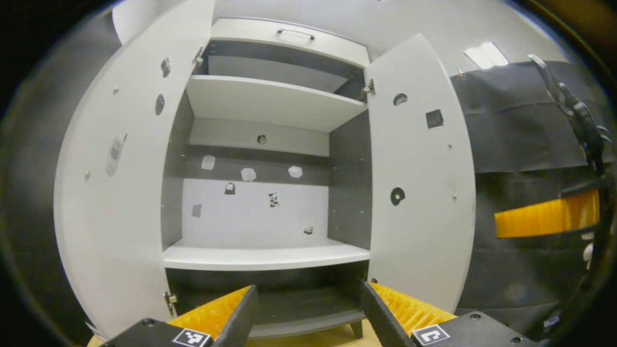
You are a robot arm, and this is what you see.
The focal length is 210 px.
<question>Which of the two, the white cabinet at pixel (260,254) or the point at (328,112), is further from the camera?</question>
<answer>the point at (328,112)</answer>
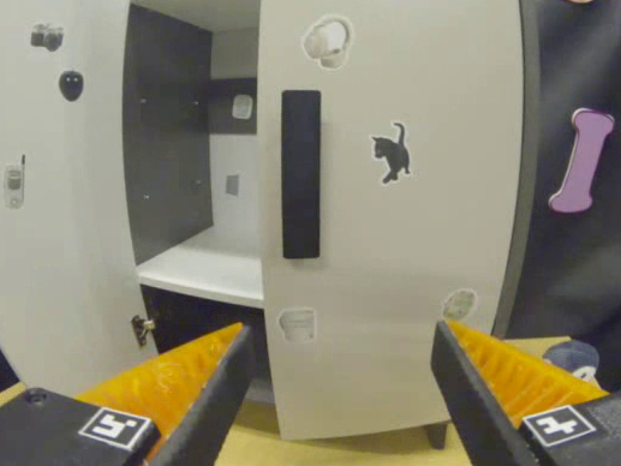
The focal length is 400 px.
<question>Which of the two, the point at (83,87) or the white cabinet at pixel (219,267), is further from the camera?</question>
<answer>the white cabinet at pixel (219,267)</answer>
